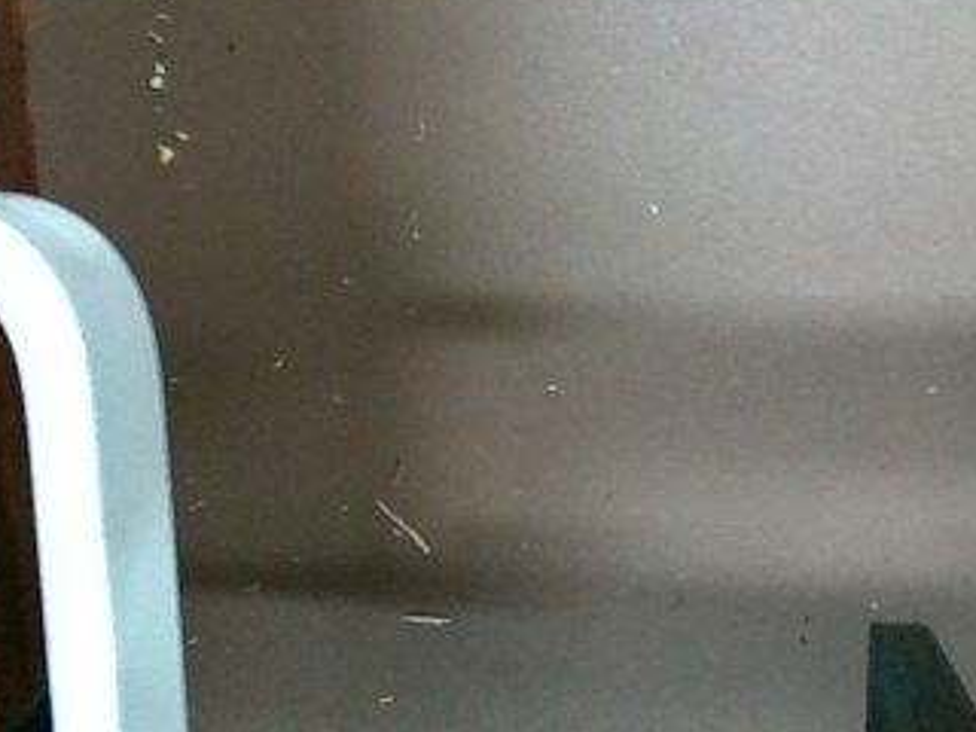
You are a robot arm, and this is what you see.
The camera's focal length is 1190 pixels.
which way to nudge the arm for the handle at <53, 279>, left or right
left
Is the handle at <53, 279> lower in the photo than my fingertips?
no
